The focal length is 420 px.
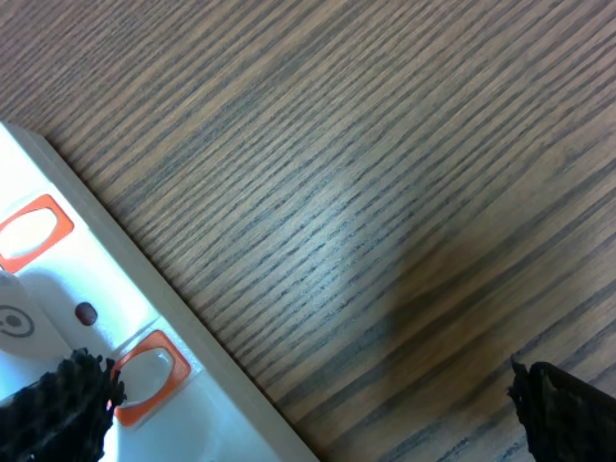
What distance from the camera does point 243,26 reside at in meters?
0.14

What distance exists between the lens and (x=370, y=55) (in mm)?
133

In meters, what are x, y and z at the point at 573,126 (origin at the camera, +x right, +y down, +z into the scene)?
(0.078, -0.031, 0.119)

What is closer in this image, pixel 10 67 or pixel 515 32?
pixel 515 32

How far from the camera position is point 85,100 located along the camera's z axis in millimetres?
152

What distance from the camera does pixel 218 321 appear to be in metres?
0.13

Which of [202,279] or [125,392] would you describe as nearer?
[125,392]

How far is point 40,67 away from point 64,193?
0.201 feet

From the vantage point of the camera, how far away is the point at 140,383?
11.3 cm

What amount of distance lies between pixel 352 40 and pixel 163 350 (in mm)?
111

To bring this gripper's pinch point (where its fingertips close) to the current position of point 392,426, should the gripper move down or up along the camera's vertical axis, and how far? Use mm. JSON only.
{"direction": "down", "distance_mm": 23}

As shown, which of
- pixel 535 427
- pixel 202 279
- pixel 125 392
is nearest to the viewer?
pixel 535 427

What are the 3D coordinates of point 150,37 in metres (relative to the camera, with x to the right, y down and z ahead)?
(-0.056, -0.069, 0.149)

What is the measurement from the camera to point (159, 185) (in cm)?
14.3

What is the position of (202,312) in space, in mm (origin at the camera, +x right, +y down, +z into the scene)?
(-34, 26, 136)

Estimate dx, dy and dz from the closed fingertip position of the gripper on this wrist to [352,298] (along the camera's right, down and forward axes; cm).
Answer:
(1.0, -1.4, 3.2)

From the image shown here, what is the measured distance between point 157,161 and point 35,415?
0.09 meters

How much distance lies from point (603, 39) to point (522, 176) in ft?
0.16

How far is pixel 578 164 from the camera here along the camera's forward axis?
118 mm

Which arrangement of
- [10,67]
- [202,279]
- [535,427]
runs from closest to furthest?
[535,427] → [202,279] → [10,67]

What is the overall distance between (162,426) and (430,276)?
3.33 inches

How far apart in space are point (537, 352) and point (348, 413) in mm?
57

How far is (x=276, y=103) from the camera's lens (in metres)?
0.14

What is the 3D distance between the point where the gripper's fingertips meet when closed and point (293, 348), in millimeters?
35

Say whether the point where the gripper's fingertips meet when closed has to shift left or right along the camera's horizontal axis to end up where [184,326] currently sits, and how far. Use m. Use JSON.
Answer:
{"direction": "left", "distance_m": 0.040}

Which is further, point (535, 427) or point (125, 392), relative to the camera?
point (125, 392)

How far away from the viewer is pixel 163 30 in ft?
0.49
